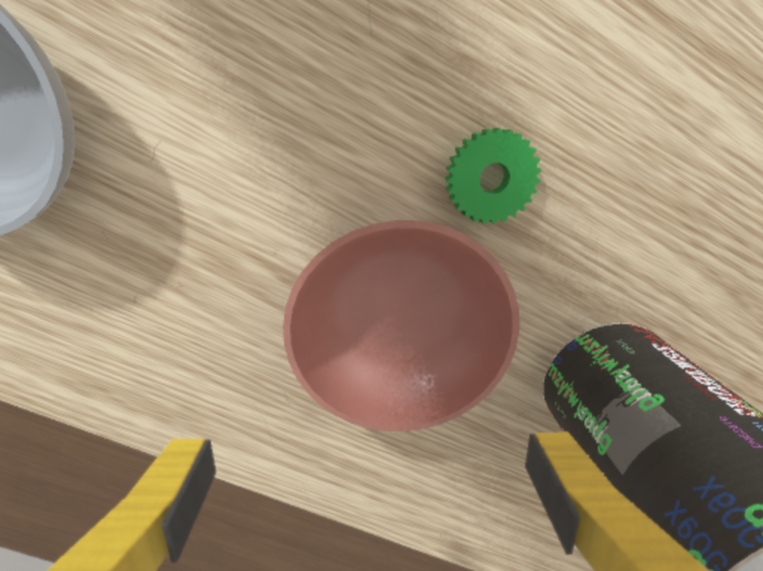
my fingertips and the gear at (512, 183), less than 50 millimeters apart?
No.
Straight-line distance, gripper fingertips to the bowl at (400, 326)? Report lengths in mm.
106 millimeters from the fingertips.
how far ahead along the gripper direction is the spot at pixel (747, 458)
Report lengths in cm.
About 1.5 centimeters along the axis.
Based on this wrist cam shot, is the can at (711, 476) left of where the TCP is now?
No.
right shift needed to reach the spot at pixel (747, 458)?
Yes.
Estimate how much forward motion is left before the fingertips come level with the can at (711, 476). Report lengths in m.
0.014 meters in the pointing direction.
